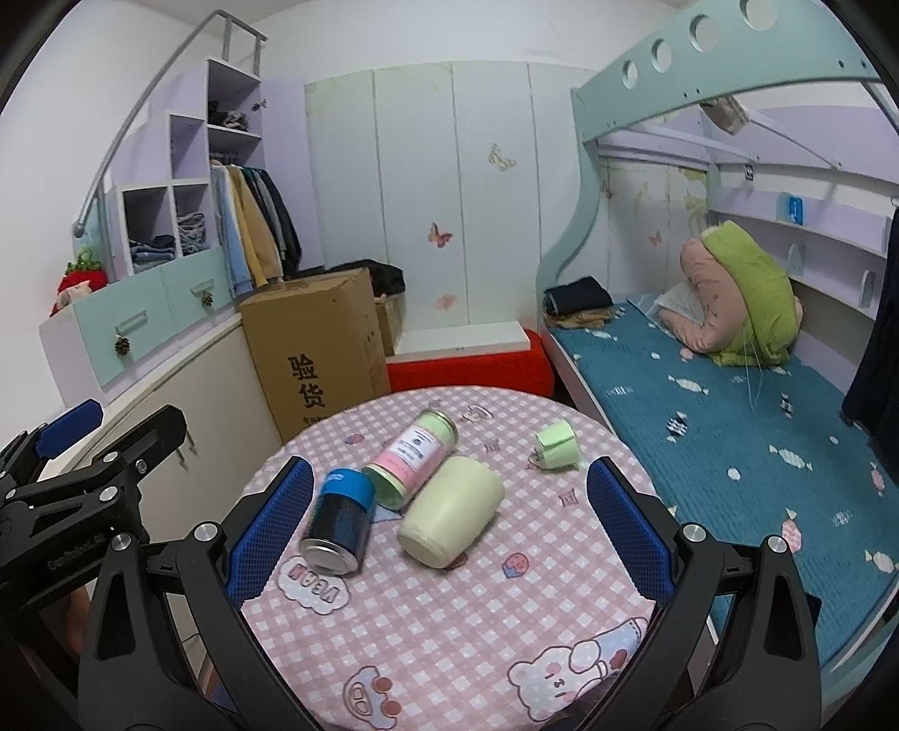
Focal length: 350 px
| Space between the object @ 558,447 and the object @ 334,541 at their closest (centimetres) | 20.5 centimetres |
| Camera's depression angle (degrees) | 25 deg |
